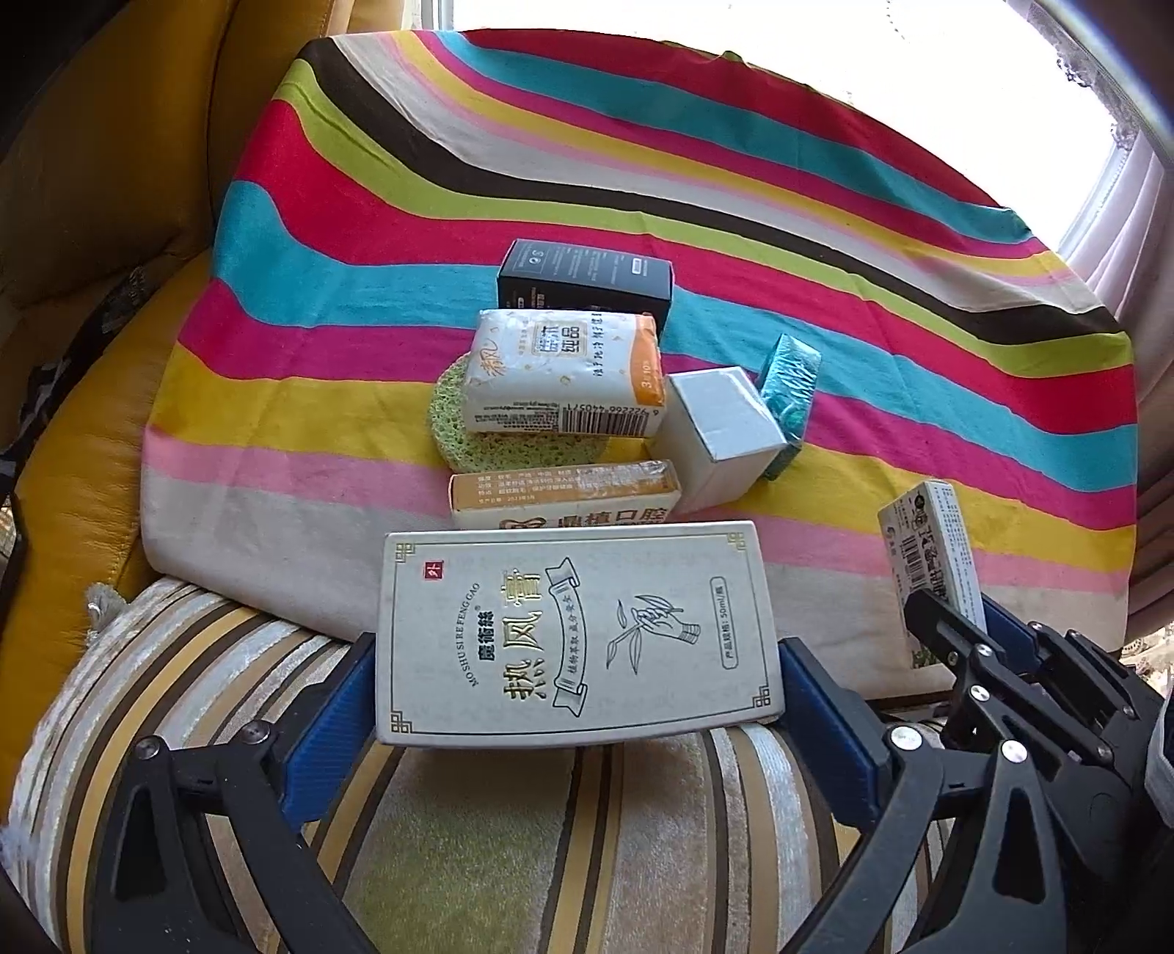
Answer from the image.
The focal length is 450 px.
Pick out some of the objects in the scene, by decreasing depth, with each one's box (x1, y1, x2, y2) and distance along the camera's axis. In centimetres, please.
- black box: [497, 238, 673, 335]; 19.1 cm
- teal wrapped box: [757, 333, 822, 480]; 18.4 cm
- green sponge: [429, 354, 608, 473]; 17.3 cm

